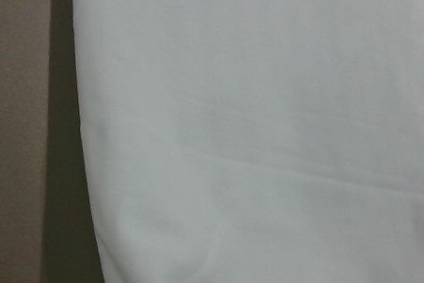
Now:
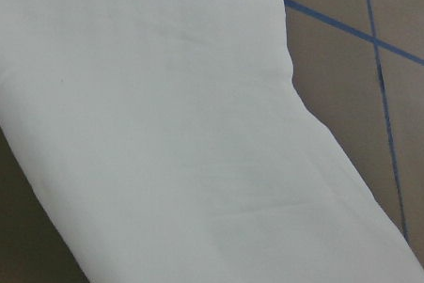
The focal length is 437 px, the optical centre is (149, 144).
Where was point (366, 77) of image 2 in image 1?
out of view
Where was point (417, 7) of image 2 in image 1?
out of view
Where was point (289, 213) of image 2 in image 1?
out of view
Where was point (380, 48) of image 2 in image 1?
out of view
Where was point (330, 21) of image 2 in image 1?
out of view
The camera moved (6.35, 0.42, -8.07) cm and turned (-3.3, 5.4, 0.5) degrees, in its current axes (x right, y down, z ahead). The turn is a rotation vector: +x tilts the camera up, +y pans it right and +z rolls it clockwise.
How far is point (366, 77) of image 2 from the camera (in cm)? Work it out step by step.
Match in image 1: out of view, so can't triangulate
Estimated depth ≈ 57.8 cm
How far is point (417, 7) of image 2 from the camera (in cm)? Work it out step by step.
Match in image 1: out of view, so can't triangulate
Estimated depth ≈ 74.5 cm
